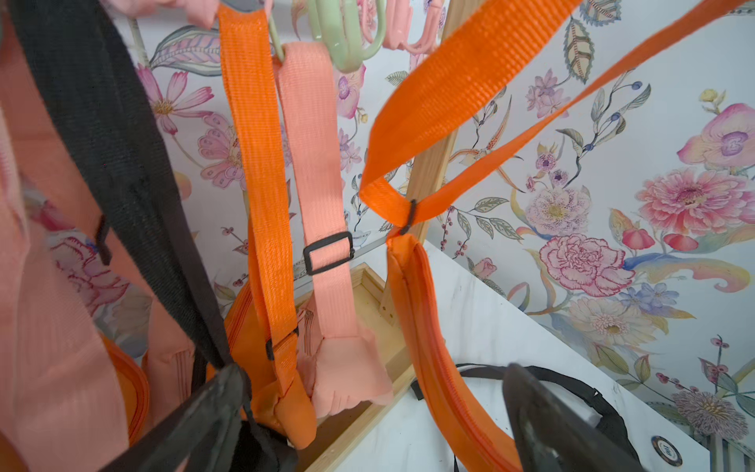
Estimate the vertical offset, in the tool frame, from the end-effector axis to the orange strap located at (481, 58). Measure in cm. up by 9.6
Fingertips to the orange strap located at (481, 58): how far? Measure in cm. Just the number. 10.7
